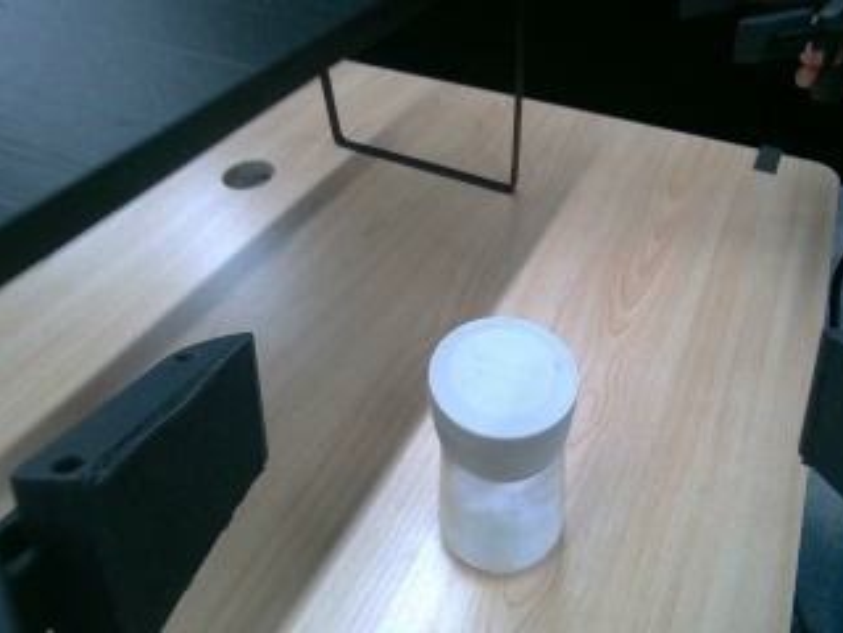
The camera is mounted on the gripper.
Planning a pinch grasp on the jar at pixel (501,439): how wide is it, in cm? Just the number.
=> 5.1
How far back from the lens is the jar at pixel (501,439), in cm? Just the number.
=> 21.1
